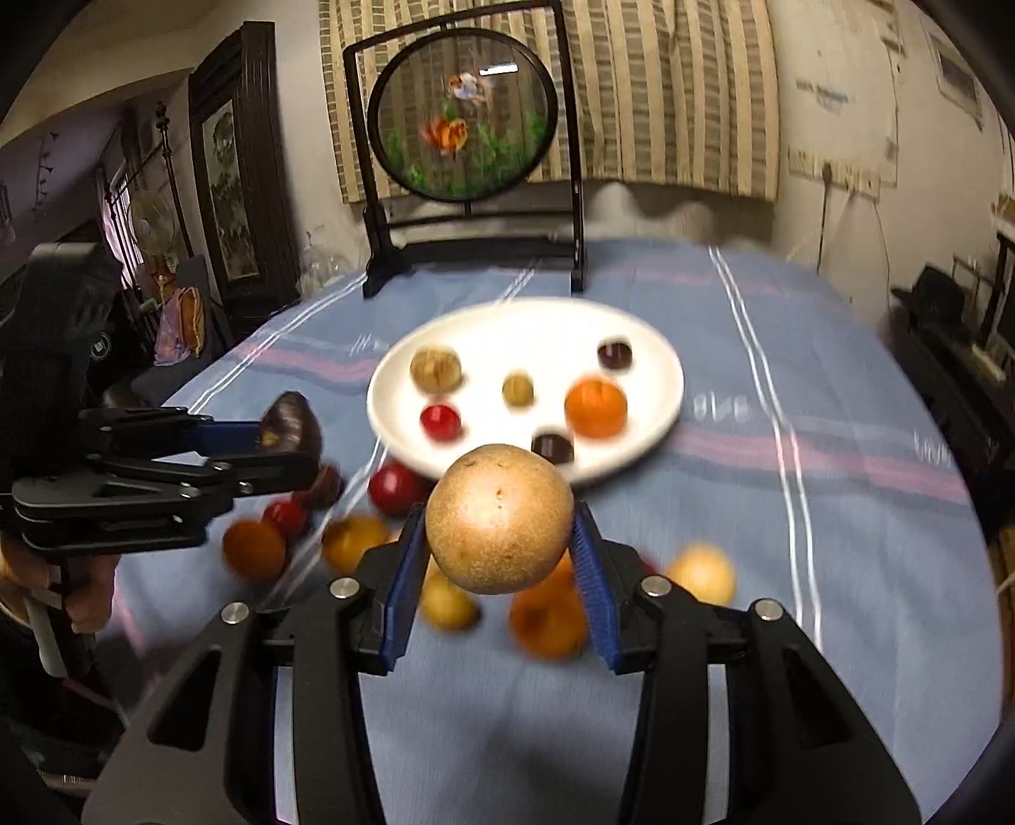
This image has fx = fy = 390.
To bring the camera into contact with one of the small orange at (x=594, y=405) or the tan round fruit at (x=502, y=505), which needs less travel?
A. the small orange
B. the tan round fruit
B.
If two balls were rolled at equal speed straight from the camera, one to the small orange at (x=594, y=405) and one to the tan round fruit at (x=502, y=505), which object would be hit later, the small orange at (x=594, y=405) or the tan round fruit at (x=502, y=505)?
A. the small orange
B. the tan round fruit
A.
